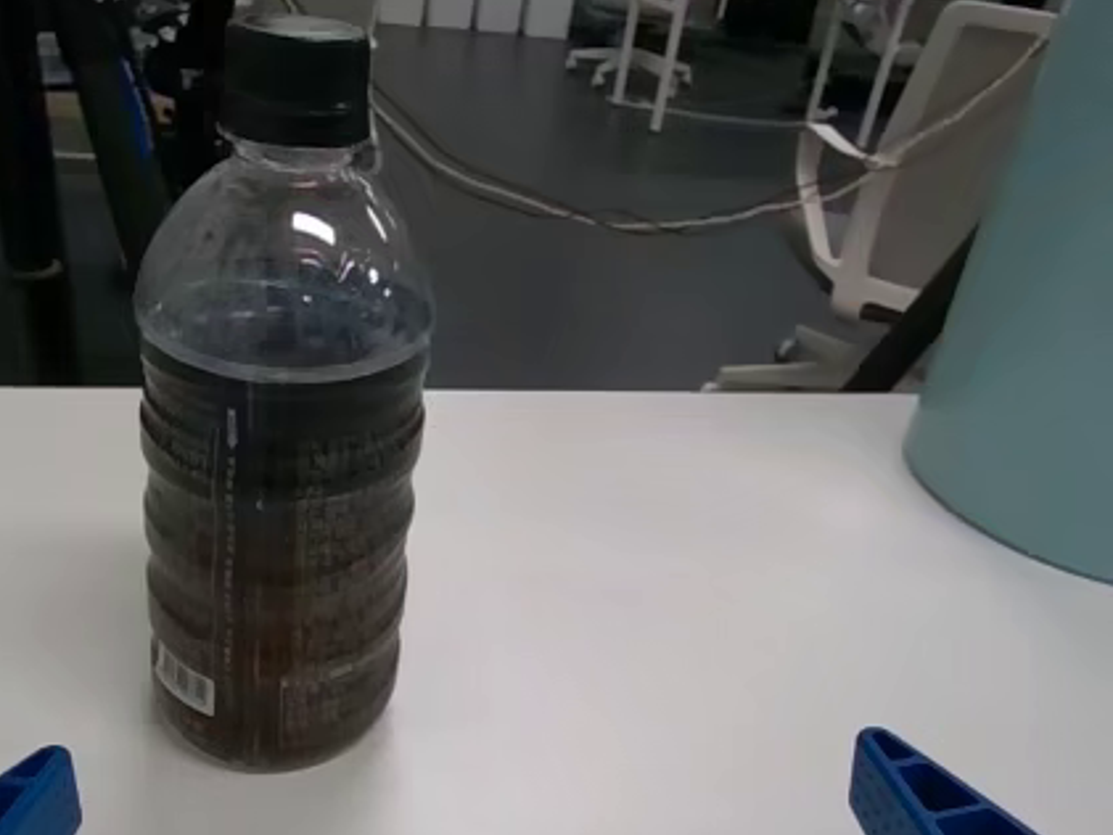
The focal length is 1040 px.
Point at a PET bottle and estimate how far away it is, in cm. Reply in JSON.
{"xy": [281, 447], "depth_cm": 22.5}
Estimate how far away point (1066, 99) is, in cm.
37.0
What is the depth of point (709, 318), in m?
2.833
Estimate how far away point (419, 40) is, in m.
5.856
